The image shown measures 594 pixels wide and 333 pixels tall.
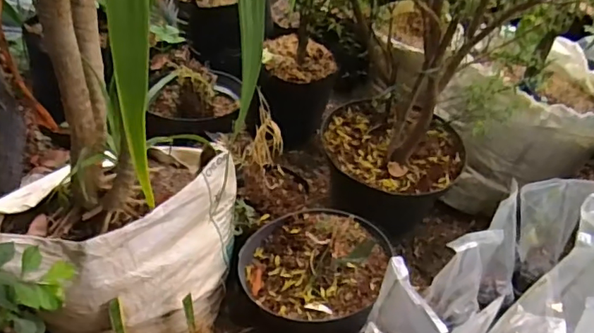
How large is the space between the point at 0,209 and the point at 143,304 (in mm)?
261

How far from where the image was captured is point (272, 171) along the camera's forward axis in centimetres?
101.2

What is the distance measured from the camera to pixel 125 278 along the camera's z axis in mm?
719

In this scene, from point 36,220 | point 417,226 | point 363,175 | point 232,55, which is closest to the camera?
point 36,220

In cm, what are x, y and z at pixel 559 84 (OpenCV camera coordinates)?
(58.9, -18.2, 125.8)

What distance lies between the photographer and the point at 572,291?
768mm

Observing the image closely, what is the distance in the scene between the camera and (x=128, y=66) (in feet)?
0.911

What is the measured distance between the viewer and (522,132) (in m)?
1.072

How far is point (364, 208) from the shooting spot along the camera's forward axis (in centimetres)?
110.4

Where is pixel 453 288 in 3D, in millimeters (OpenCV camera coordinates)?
(229, 181, 793)

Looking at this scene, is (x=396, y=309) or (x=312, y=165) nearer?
(x=396, y=309)

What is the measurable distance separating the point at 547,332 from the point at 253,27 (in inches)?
23.01

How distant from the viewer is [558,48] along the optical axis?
1.288 metres

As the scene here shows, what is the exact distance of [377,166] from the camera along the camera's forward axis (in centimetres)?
101.8

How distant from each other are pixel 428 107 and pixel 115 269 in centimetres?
58.8

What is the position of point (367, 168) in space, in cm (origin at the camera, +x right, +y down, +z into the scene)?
(13.1, 0.5, 100.9)

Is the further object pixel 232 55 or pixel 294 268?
pixel 232 55

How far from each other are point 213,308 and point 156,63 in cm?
68.2

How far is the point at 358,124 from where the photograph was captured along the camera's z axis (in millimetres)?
1104

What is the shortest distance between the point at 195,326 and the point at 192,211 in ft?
0.565

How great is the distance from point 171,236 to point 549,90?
0.917 meters

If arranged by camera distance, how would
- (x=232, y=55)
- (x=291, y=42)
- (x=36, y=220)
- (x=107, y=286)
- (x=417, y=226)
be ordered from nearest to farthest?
(x=107, y=286), (x=36, y=220), (x=417, y=226), (x=291, y=42), (x=232, y=55)
